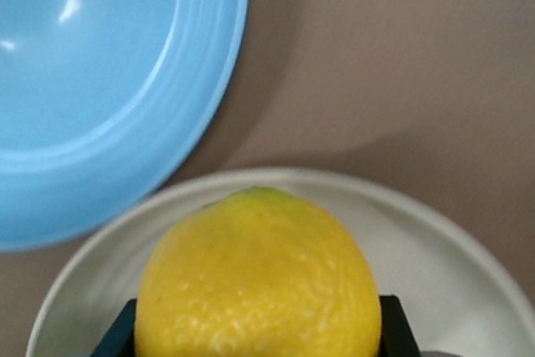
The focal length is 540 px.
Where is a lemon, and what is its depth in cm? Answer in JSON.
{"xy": [260, 318], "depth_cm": 11.0}
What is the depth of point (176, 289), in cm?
11.7
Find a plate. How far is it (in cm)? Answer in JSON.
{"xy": [24, 108], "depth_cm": 19.0}
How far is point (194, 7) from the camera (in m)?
0.17
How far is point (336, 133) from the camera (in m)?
0.17
